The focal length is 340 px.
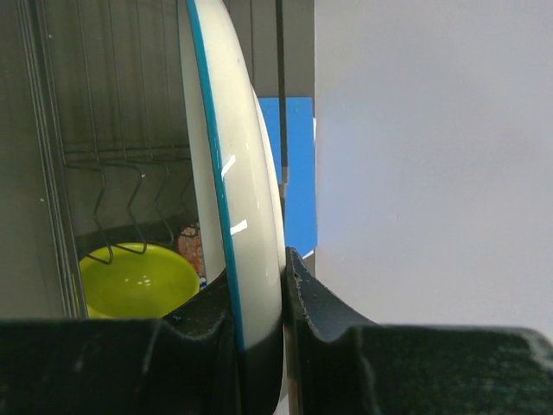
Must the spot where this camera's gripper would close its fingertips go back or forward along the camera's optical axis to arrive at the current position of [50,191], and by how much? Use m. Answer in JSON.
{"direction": "forward", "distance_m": 0.169}

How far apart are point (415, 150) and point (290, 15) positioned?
12.63 inches

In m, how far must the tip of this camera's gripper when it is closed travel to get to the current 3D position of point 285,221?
0.49

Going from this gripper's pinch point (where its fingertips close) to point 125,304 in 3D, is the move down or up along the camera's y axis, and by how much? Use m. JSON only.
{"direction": "down", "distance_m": 0.075}

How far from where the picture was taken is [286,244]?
65.4 centimetres

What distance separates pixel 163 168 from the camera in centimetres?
41.6

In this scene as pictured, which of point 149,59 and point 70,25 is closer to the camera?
point 70,25

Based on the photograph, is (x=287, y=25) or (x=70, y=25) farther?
(x=287, y=25)

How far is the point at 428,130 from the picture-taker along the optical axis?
1.873 ft

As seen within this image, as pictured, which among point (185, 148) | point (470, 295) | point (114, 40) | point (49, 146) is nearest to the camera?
point (49, 146)

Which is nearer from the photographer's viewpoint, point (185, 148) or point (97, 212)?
point (97, 212)

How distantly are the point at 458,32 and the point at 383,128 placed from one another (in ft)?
0.59

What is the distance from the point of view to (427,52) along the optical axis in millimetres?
546

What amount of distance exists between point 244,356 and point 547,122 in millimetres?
576

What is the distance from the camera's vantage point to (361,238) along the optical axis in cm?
68.6

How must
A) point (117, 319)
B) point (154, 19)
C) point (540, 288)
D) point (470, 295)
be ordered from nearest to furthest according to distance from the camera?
point (117, 319)
point (154, 19)
point (540, 288)
point (470, 295)

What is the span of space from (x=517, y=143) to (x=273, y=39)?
0.41 m

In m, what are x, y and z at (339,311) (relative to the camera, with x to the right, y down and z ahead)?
(0.015, 0.024, 0.082)

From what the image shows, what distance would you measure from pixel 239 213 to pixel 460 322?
0.65 m

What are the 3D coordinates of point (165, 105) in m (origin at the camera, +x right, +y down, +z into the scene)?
(-0.134, -0.127, 0.408)

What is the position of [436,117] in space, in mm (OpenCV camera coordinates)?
(266, -155, 558)

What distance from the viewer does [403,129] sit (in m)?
0.59

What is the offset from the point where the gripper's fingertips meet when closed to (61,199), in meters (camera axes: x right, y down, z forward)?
(-0.205, -0.031, 0.178)

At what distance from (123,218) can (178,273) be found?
0.301ft

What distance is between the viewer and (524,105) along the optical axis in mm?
486

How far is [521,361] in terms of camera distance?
0.104 ft

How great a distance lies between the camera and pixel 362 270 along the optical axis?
0.70 meters
